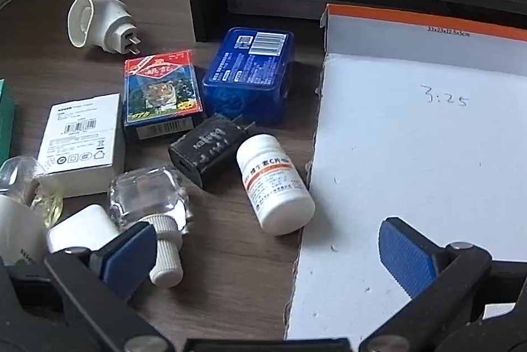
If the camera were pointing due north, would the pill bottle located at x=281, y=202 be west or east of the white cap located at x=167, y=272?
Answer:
East
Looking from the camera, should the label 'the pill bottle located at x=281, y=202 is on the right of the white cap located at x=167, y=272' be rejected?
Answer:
No
